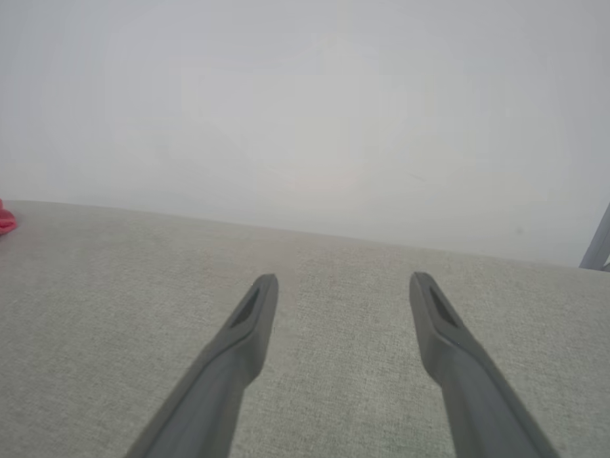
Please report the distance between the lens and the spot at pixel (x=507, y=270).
Approximately 10.8 in

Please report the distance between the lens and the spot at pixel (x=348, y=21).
Approximately 13.7 in

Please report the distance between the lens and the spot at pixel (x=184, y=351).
Approximately 9.0 in

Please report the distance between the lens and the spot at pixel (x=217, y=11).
Approximately 15.2 in

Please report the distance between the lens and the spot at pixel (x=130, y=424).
Approximately 7.3 in

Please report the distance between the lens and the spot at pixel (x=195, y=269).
Approximately 12.4 in

